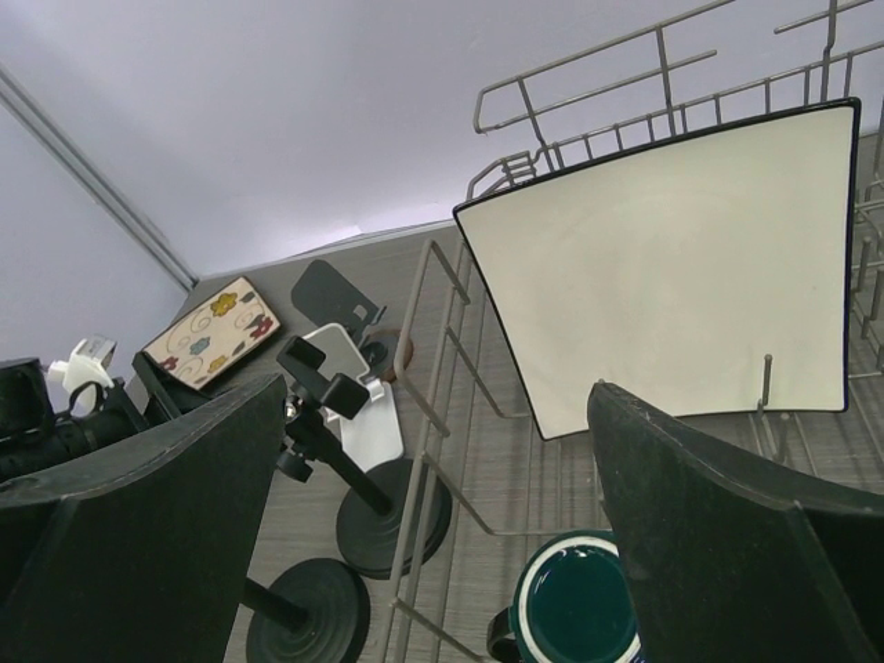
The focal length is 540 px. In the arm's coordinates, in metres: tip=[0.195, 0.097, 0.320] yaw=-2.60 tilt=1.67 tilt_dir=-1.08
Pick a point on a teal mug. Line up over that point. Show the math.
Teal mug: pixel (569, 615)
Going straight down, the gripper lands at: (587, 617)
Error right in the picture ≈ -0.008 m
Error up in the picture ≈ 0.002 m
Picture right, in the arm's axes = (cos(yaw), sin(yaw)) = (cos(-2.60), sin(-2.60)) = (-0.857, -0.516)
Picture up, in the arm's axes = (-sin(yaw), cos(yaw)) = (0.516, -0.857)
Move = error right * picture right + error up * picture up = -0.008 * (-0.857, -0.516) + 0.002 * (0.516, -0.857) = (0.008, 0.002) m
Target = tip + move = (0.195, 0.097) + (0.008, 0.002) = (0.203, 0.099) m
Length of the move = sqrt(0.008^2 + 0.002^2) = 0.008 m
Lined up before the move (within 0.02 m)? 0.008 < 0.02, so yes
